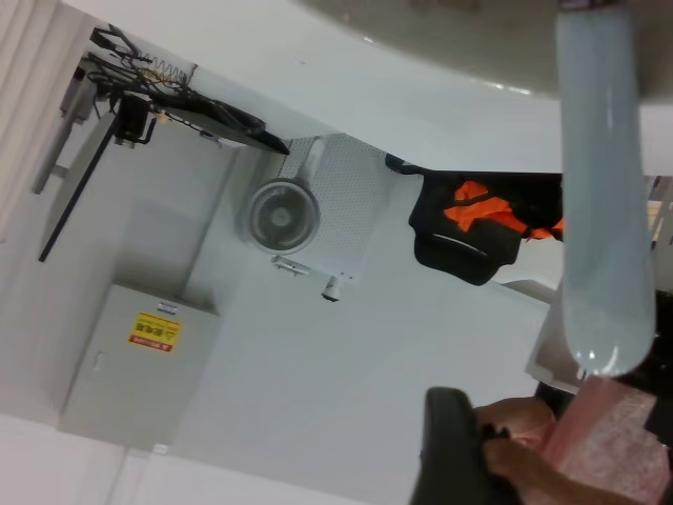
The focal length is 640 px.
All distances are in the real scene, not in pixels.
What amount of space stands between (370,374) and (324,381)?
0.201 m

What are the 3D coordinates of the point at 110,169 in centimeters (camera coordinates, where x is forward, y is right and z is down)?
(234.6, -80.3, -32.4)

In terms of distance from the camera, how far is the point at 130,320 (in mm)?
2391

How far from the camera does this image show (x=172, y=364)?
8.053 feet

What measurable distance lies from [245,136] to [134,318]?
1247 millimetres

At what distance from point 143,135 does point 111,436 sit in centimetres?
127.4

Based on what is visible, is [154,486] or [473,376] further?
[473,376]

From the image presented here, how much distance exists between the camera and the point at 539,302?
284.1cm

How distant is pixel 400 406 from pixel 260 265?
866 millimetres

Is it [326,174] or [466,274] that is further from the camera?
[326,174]

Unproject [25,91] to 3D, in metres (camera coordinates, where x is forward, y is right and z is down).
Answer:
(0.639, -0.302, -0.166)

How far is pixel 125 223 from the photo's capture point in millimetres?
2384

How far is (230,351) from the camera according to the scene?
252.9 cm

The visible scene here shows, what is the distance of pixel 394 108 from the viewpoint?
1.663ft

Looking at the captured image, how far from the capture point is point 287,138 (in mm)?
1385

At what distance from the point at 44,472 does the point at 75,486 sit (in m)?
0.123

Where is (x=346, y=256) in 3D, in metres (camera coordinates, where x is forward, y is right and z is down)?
(2.419, 0.058, -0.009)

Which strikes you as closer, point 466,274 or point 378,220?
point 466,274

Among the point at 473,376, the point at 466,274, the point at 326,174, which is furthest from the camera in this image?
the point at 473,376

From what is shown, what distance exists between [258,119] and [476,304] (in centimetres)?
174.4

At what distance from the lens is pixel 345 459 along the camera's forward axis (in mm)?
2710

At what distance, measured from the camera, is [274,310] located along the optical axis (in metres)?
2.557

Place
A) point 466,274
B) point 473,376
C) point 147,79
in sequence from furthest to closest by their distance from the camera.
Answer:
point 473,376
point 466,274
point 147,79
